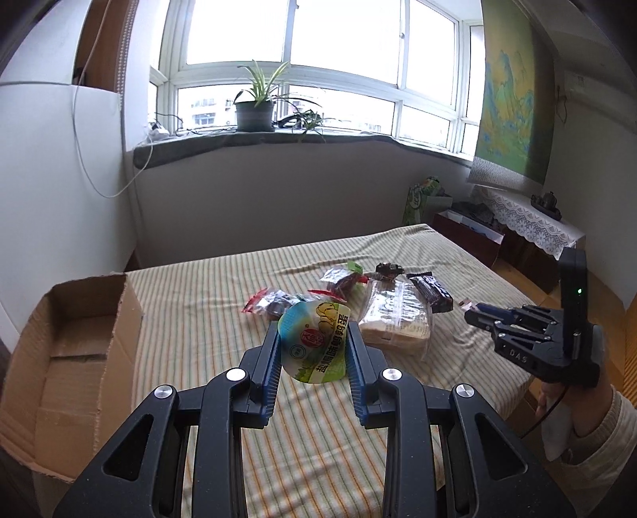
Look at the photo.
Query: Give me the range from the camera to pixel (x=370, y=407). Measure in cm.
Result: The camera is 6.7 centimetres from pixel (x=370, y=407).
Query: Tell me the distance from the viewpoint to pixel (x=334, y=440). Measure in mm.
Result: I'd say 172 millimetres.
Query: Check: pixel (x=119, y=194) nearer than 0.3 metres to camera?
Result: No
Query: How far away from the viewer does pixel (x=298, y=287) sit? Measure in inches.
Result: Pixel (x=298, y=287) sits about 14.1 inches away.
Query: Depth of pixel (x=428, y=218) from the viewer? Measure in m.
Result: Around 0.984 metres.
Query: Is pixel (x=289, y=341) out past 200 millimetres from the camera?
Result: No
